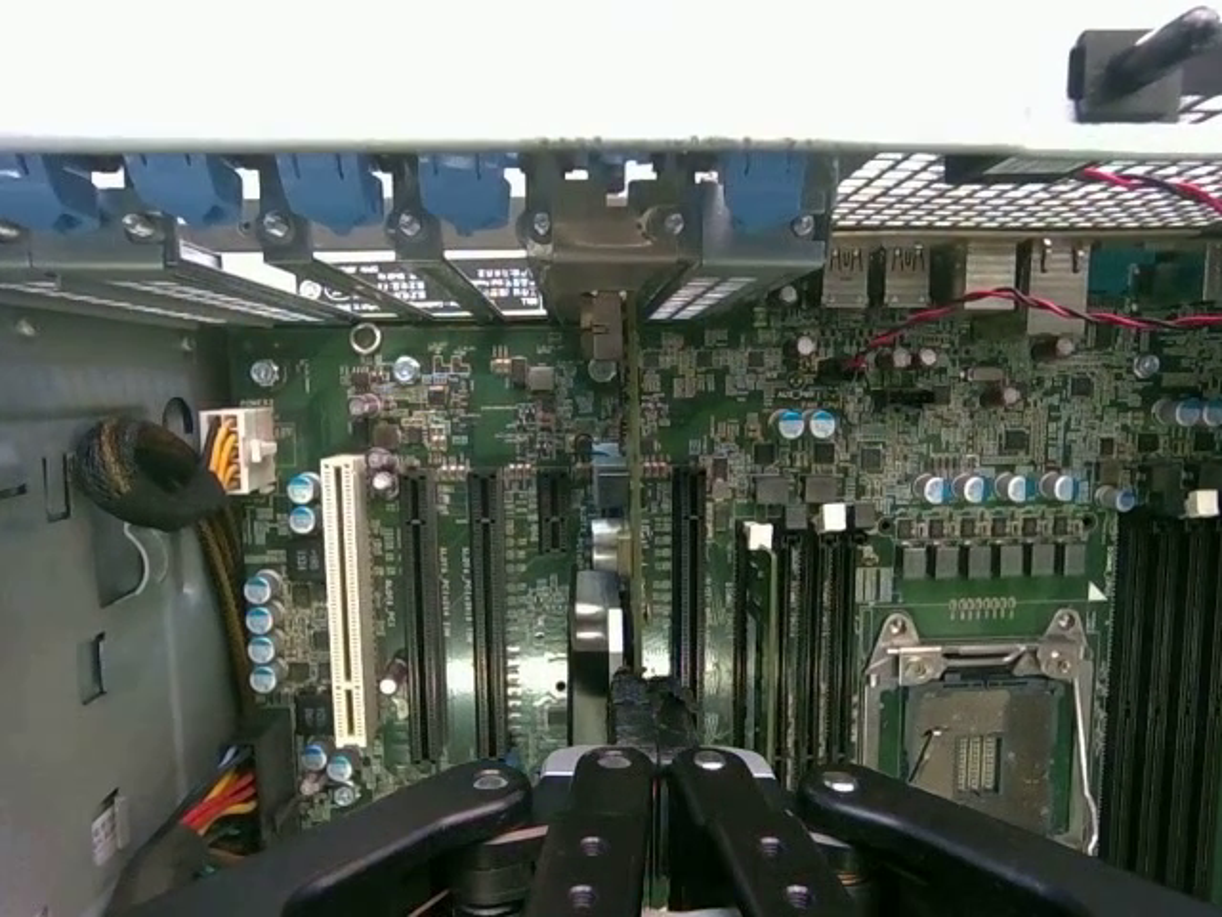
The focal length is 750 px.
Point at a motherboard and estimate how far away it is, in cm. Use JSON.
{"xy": [850, 511], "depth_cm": 21.9}
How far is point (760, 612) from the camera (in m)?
0.226
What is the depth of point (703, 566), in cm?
23.1
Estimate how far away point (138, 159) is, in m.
0.099
